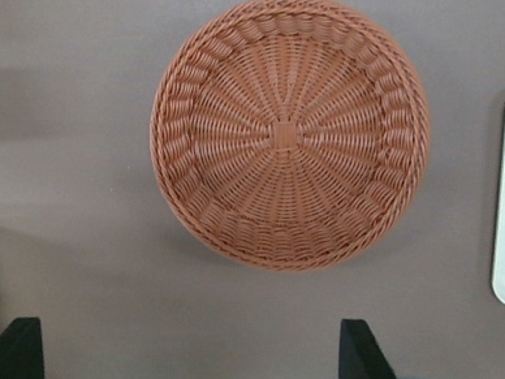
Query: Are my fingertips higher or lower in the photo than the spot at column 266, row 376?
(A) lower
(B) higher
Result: B
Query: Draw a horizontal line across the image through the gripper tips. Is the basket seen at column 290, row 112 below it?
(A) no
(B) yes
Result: A
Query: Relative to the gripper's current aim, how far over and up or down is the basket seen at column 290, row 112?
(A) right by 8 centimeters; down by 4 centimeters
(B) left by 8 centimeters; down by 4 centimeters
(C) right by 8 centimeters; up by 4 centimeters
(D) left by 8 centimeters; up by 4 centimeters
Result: C
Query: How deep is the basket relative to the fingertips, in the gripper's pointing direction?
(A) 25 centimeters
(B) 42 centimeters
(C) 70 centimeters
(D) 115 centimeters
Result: B
